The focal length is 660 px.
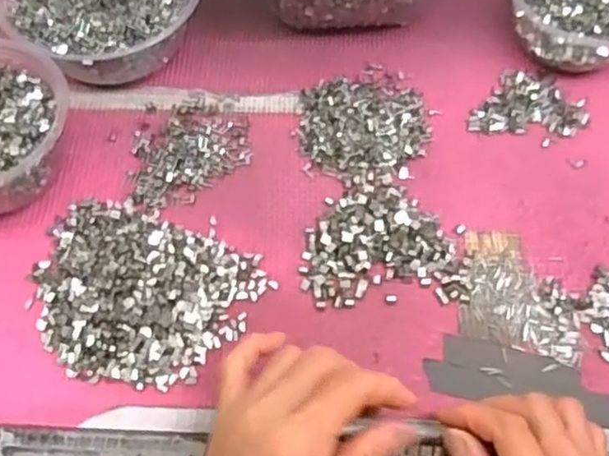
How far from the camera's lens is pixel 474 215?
43.2 centimetres

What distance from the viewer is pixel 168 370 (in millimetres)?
383

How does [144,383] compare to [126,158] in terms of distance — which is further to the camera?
[126,158]

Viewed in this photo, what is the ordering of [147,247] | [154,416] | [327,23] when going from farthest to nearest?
1. [327,23]
2. [147,247]
3. [154,416]

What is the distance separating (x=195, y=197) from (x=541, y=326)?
9.11 inches

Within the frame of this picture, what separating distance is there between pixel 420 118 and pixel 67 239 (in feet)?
0.815

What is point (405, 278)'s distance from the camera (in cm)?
41.0

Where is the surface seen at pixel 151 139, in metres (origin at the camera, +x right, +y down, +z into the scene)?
(-0.105, -0.062, 0.454)

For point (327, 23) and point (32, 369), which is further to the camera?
point (327, 23)

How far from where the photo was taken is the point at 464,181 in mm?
444

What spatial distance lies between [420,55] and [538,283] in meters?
0.196

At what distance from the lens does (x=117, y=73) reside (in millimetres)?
454

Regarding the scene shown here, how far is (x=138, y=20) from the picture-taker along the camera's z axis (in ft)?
1.435

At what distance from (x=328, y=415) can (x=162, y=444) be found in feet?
0.354

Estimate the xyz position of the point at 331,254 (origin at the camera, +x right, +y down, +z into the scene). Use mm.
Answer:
(17, 16, 413)

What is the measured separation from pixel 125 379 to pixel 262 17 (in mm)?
285

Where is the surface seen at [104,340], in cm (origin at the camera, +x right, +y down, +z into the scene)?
(-11.3, 6.3, 38.3)

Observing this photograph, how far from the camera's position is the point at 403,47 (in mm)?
497

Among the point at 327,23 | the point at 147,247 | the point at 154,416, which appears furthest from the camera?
the point at 327,23

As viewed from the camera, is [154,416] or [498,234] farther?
[498,234]

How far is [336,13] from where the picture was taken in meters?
0.471

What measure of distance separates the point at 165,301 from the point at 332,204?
0.123 meters

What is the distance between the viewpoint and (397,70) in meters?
0.487
